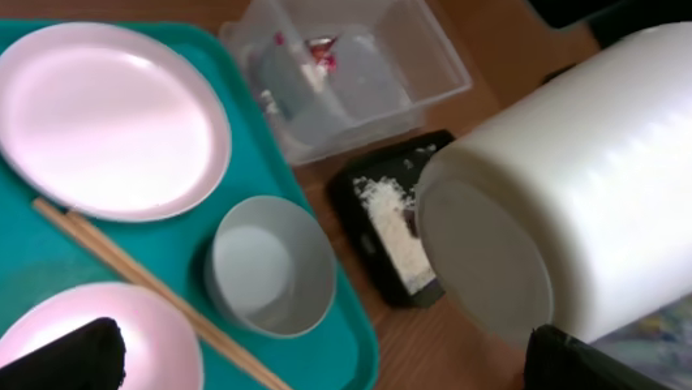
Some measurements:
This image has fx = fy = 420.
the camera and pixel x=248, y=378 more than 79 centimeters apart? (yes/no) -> No.
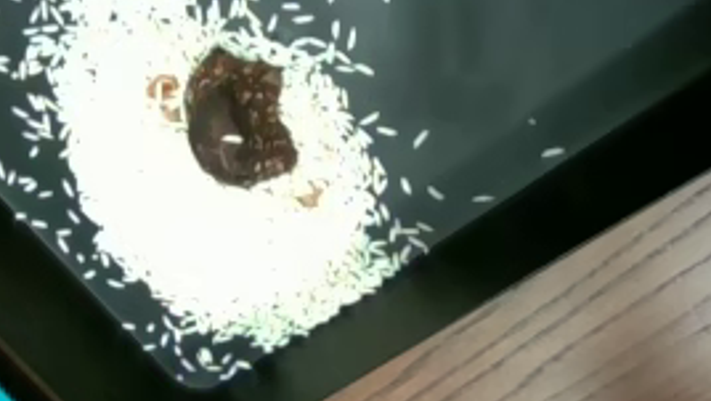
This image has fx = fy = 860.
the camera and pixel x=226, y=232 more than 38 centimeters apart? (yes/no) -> No.
